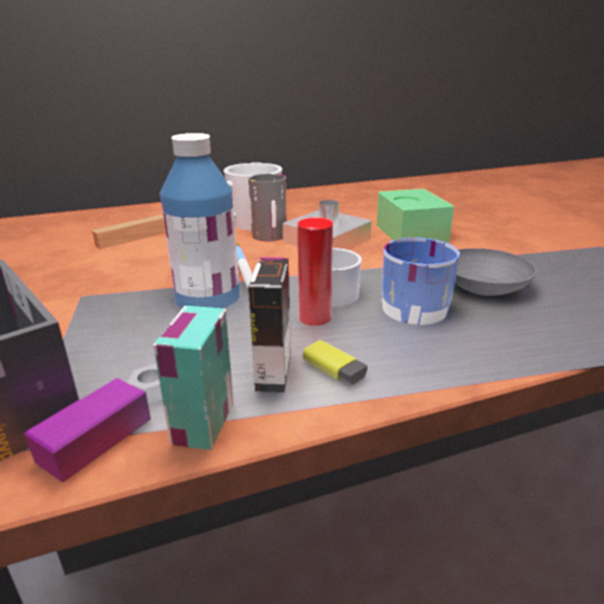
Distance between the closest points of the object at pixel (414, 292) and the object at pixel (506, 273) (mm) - 15 mm
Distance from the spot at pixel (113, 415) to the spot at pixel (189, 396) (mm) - 51 mm
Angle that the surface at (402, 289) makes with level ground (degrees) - 88 deg
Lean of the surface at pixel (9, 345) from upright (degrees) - 0 deg
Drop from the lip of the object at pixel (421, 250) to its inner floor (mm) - 55 mm
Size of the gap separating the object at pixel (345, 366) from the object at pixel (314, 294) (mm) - 40 mm
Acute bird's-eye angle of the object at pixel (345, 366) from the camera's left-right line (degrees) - 47 deg
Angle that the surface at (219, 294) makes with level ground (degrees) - 89 deg
